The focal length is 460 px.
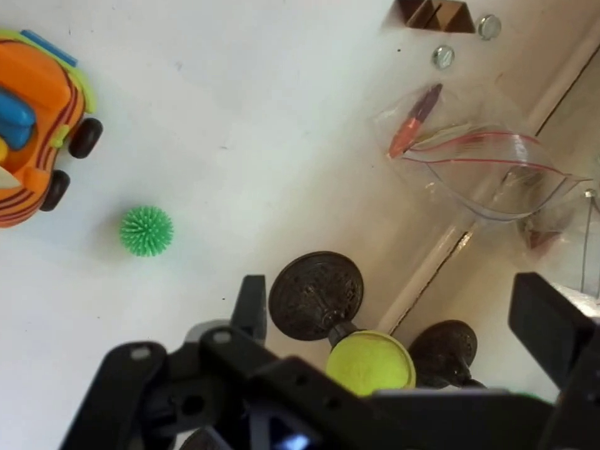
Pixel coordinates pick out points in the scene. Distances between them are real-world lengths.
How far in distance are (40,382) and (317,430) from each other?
0.38 metres

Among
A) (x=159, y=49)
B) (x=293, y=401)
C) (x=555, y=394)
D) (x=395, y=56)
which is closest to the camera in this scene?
(x=293, y=401)

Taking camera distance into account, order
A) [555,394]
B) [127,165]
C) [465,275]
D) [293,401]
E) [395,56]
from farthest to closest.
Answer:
[555,394] > [465,275] > [395,56] > [127,165] > [293,401]

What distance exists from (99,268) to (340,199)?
0.669ft

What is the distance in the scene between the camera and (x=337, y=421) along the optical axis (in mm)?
79

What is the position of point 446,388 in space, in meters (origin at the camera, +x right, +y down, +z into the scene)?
(0.149, 0.166, 0.464)

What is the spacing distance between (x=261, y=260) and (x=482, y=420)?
12.48 inches

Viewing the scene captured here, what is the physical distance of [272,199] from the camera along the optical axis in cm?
38.0

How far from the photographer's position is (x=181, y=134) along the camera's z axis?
13.37 inches

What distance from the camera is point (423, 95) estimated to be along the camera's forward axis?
0.39 m

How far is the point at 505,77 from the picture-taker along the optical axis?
0.41 m

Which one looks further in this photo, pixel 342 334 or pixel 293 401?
pixel 342 334

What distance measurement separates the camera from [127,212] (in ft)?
1.14

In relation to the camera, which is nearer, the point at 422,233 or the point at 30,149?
the point at 30,149

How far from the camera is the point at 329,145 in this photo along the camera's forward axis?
0.38 meters

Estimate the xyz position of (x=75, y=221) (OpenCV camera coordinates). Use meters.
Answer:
(-0.164, -0.002, 0.338)

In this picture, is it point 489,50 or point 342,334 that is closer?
point 342,334

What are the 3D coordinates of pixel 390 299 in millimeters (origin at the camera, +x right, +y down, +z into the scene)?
(91, 75, 459)

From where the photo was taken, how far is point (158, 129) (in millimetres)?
333

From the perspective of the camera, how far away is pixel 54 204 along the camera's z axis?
0.30 m

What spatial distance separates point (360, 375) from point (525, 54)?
315mm

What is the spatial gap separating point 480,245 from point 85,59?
38.8 cm

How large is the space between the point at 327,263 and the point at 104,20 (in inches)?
9.92
